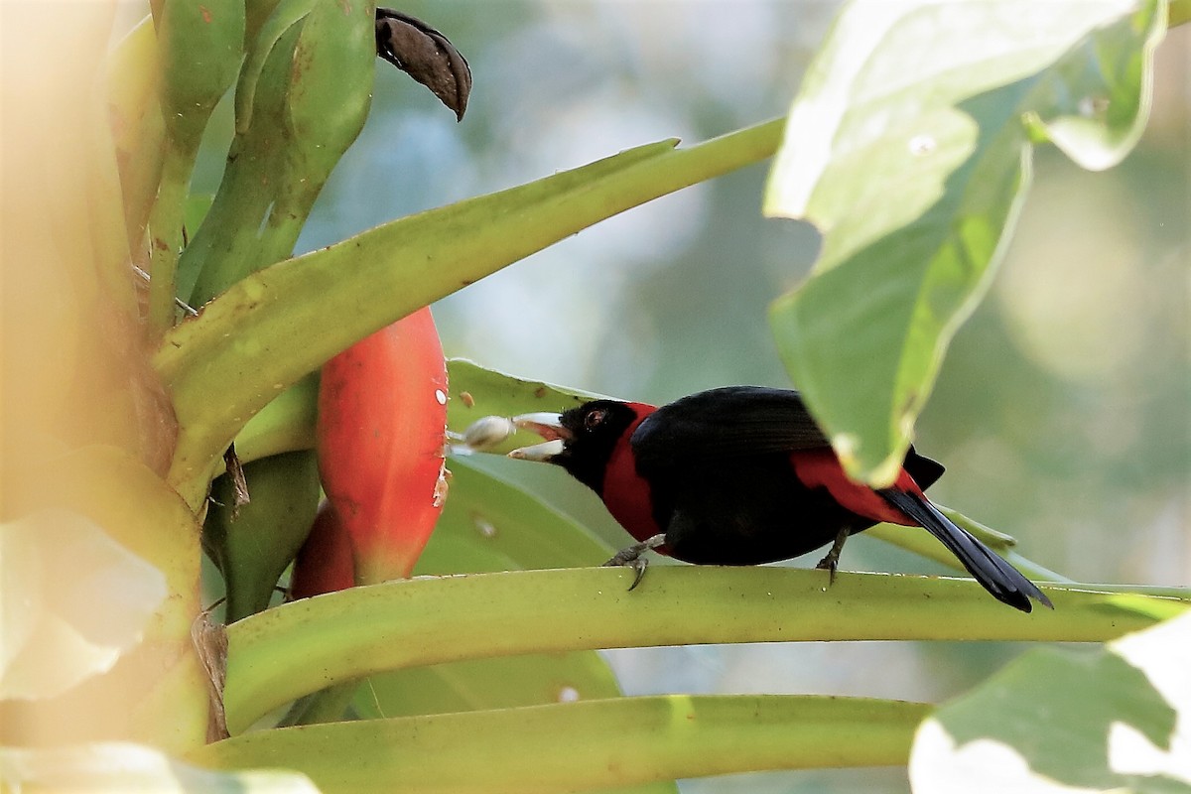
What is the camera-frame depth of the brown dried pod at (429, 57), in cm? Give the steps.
Edge pixels: (375, 14), (470, 92)
True size parallel to the image plane ≈ 4.0 cm
Size in the image = sqrt((470 - 375)^2 + (92 - 14)^2) = 123 px
Focal length ≈ 18040 px
Distance = focal length * true size / size in the image = 18040 * 4.0 / 123 = 586.7 cm
